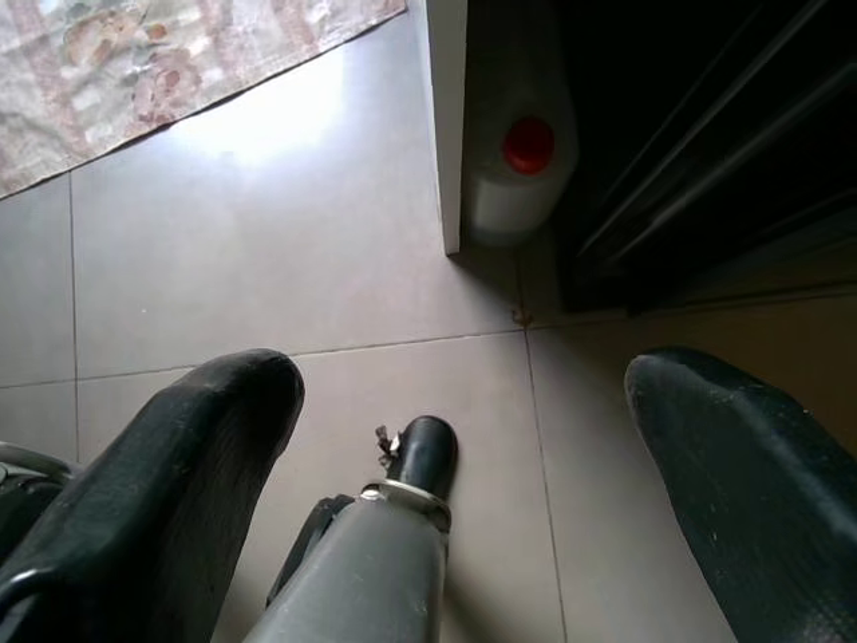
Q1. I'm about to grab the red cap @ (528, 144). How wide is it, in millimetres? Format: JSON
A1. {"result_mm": 45}

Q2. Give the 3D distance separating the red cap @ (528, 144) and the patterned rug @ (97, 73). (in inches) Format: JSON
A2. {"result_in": 26.4}

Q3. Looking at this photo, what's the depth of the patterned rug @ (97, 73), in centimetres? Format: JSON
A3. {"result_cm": 76.5}

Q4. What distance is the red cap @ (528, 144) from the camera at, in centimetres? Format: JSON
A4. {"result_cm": 45.9}

